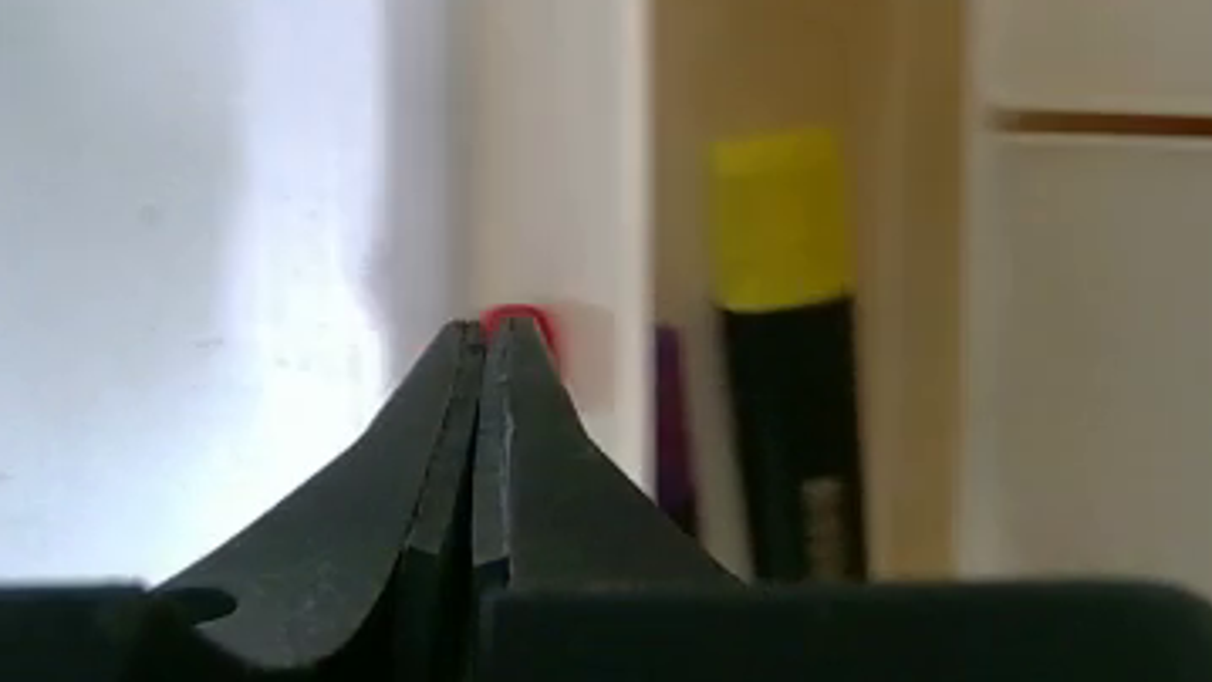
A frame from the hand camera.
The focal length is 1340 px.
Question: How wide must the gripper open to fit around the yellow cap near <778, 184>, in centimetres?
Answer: 2.5

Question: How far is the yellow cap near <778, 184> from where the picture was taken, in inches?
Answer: 9.8

